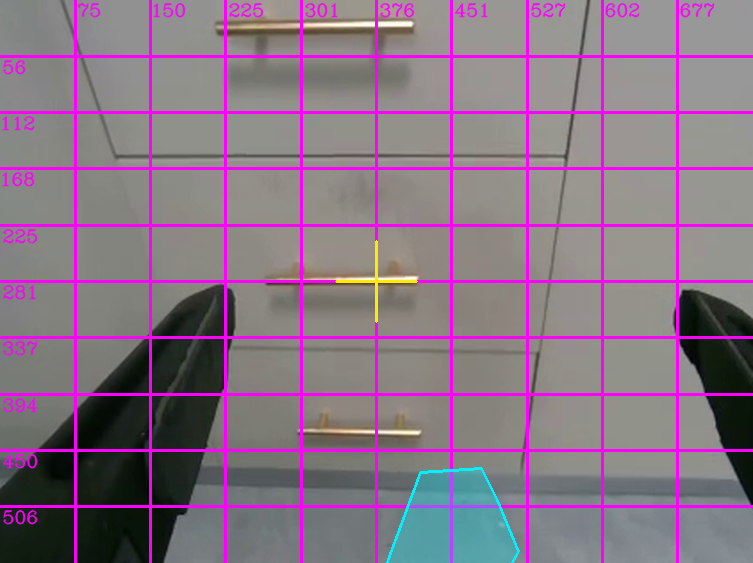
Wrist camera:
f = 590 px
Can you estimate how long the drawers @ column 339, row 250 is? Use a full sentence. A ruler laid along the drawers @ column 339, row 250 would read about 15.9 inches.
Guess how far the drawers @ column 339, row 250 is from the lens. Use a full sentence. From the viewpoint of this photo, the drawers @ column 339, row 250 is 23.0 inches away.
